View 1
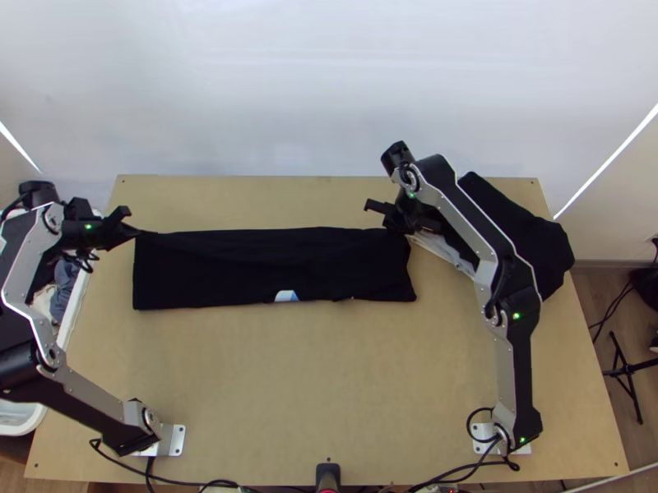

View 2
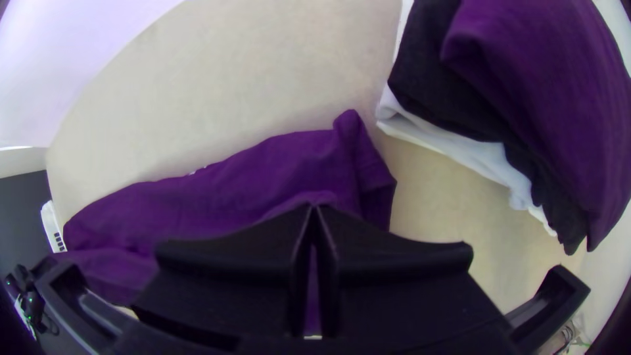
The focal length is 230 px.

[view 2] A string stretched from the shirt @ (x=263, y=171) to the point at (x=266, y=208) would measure 3.0 centimetres.
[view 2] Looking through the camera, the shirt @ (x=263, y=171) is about 17.5 centimetres away.
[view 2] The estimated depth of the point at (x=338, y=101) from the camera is 18.1 centimetres.
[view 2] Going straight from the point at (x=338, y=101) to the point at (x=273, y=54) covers 7.1 centimetres.
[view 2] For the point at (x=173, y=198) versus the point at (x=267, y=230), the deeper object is the point at (x=173, y=198).
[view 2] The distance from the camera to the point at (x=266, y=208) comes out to 17.6 centimetres.
